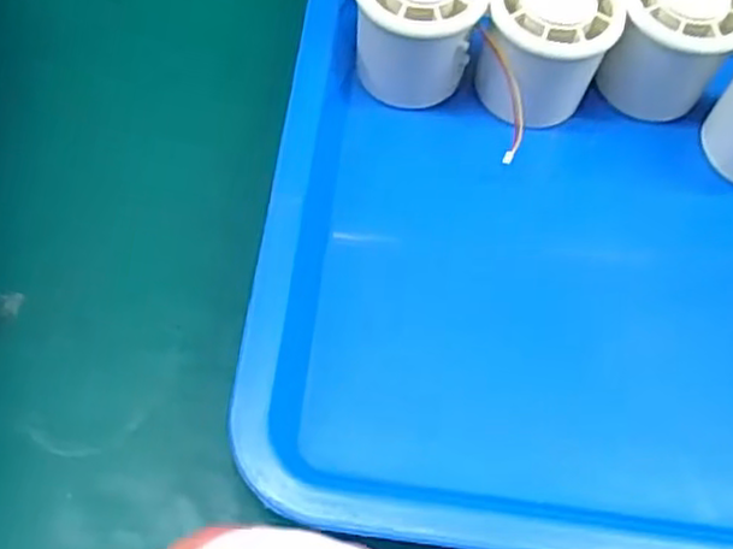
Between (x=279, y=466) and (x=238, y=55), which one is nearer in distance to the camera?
(x=279, y=466)

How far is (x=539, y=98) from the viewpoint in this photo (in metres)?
0.38

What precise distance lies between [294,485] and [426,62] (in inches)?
7.44

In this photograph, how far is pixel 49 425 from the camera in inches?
12.75

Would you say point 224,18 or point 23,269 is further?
point 224,18

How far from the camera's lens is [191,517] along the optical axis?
31.1 centimetres

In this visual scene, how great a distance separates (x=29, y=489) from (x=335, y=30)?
22.8cm

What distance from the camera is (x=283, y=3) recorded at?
0.43 m

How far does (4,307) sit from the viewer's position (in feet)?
1.12

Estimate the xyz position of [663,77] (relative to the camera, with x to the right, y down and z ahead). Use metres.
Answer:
(0.131, -0.087, 0.378)

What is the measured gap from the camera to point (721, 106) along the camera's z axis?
0.39 m

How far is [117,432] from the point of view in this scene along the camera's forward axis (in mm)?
327

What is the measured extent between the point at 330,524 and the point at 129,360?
114 mm

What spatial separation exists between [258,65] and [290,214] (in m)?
0.12

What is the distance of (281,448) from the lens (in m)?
0.30

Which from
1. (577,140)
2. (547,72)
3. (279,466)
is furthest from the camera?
(577,140)

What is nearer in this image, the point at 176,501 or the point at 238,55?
the point at 176,501

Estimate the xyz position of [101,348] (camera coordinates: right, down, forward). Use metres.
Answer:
(-0.107, 0.030, 0.344)

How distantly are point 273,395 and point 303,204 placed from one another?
80 mm

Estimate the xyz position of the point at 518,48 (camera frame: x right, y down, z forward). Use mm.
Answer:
(64, -95, 358)

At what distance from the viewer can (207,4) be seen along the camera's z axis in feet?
1.42

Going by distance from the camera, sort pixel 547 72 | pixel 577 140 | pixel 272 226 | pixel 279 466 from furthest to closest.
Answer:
pixel 577 140 → pixel 547 72 → pixel 272 226 → pixel 279 466
